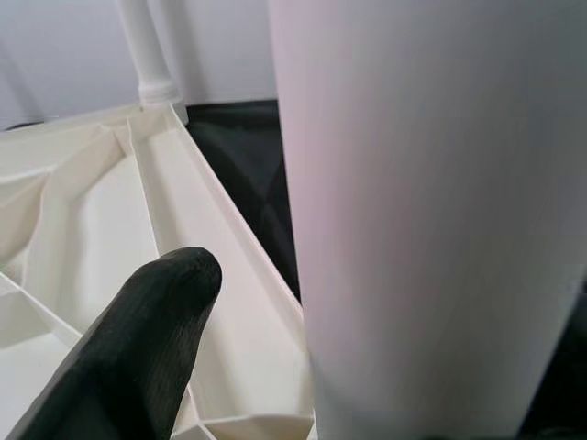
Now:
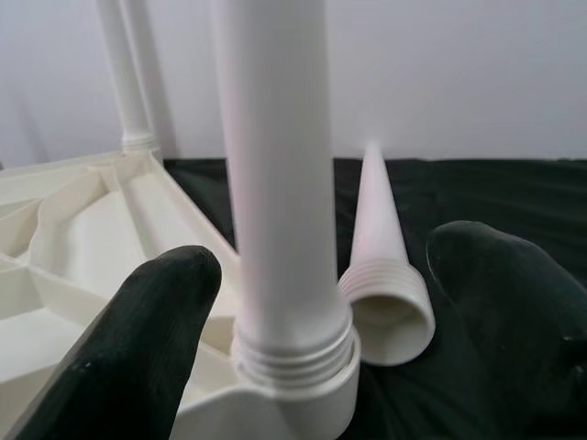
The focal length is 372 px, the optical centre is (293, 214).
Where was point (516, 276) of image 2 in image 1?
on the gripper
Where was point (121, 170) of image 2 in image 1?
[138, 126]
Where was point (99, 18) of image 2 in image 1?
out of view
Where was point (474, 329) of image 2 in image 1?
on the gripper
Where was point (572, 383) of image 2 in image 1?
on the gripper
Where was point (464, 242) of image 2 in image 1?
on the gripper
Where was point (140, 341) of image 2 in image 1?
on the gripper
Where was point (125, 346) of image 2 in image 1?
on the gripper
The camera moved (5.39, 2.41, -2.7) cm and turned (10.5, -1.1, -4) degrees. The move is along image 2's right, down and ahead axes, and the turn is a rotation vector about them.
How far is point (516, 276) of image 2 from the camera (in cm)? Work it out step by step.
Match in image 1: it moves with the camera, so can't triangulate
Depth ≈ 6.8 cm
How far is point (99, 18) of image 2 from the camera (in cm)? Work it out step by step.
Match in image 1: out of view, so can't triangulate
Depth ≈ 49.9 cm
